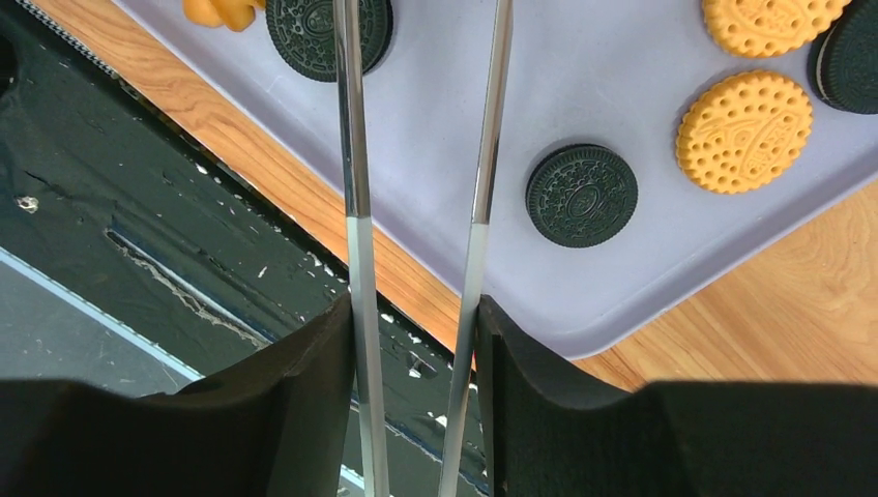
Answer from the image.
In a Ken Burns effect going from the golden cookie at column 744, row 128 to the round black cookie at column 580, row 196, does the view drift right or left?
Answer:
left
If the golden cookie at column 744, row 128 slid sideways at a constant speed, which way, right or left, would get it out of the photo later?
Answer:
left
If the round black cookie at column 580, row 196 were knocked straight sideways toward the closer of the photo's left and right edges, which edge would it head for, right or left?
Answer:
right
